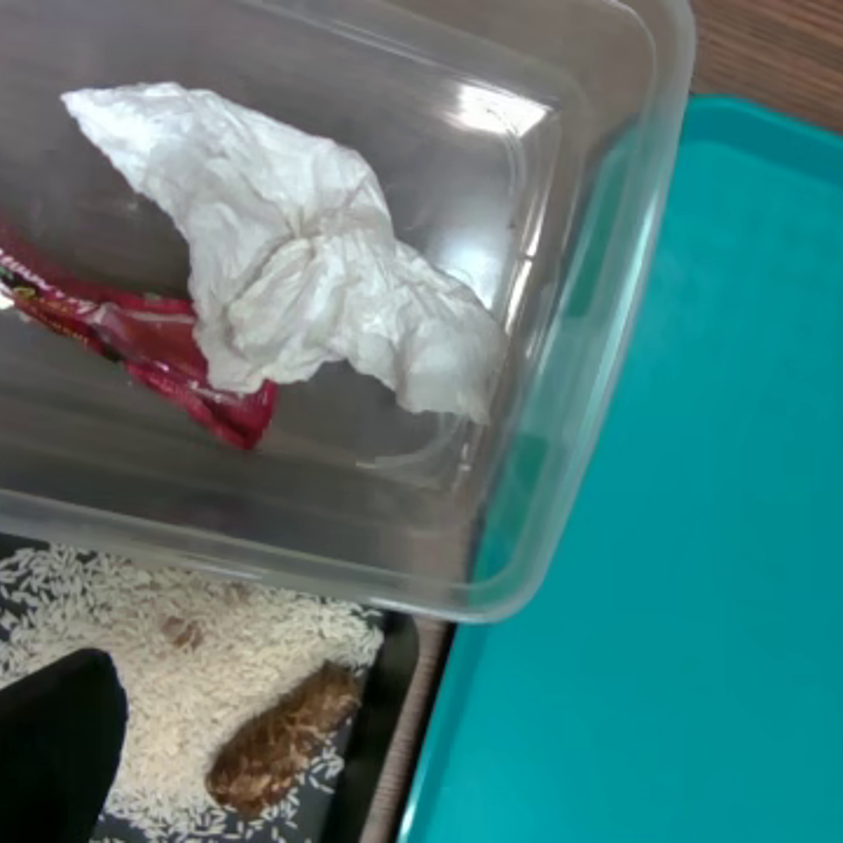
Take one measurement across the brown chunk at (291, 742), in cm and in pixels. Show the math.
True size ≈ 2.6 cm
Edges: (260, 716), (309, 757)
Size in pixels = sqrt((309 - 260)^2 + (757 - 716)^2) = 64 px
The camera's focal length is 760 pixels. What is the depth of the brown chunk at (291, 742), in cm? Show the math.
Depth = focal length * true size / size in pixels = 760 * 2.6 / 64 = 30.9 cm
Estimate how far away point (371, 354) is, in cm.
27.9
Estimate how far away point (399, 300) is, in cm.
27.5
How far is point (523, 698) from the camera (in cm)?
33.7
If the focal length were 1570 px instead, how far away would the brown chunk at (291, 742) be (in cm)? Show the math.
Depth = focal length * true size / size in pixels = 1570 * 2.6 / 64 = 63.8 cm
